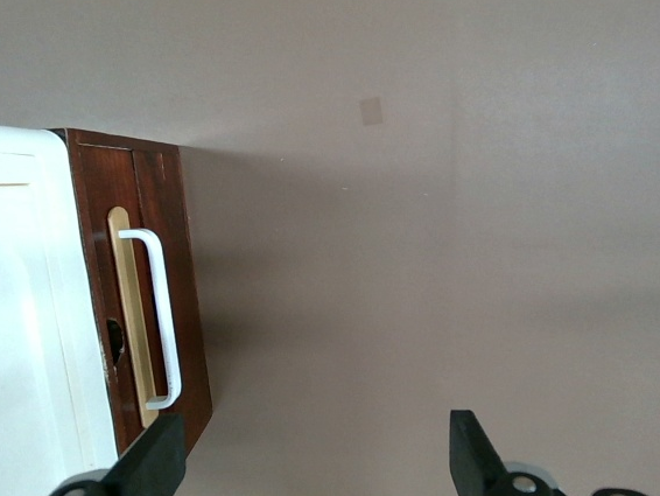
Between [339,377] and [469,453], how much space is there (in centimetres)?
47.4

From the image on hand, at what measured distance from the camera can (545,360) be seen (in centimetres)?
55.9

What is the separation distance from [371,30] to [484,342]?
0.394 metres

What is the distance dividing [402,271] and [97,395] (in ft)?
1.127

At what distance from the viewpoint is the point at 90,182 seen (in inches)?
14.58

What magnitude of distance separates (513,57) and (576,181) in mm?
160

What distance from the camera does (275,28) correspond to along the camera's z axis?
1.674ft

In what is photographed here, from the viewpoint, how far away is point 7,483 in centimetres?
28.0

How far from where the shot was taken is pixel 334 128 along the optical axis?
526 mm

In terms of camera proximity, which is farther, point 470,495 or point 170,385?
point 170,385

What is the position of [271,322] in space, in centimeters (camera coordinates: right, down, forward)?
(-7.4, 9.4, 57.3)

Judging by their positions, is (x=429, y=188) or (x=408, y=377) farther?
(x=408, y=377)

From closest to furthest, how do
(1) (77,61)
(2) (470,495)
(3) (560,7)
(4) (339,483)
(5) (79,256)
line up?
(2) (470,495) < (5) (79,256) < (3) (560,7) < (1) (77,61) < (4) (339,483)

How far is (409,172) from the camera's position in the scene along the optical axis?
0.529 m

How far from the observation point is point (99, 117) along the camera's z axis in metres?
0.541

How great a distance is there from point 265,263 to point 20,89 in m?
0.348

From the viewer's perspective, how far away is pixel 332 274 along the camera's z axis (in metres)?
0.557

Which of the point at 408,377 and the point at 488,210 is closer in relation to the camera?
the point at 488,210

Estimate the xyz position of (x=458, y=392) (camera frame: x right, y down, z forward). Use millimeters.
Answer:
(167, 187, 575)

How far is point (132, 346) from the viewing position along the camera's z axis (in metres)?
0.411

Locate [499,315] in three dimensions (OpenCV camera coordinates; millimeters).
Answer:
(211, 84, 553)

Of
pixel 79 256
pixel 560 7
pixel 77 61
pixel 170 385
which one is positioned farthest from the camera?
pixel 77 61

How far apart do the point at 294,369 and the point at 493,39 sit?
459 millimetres
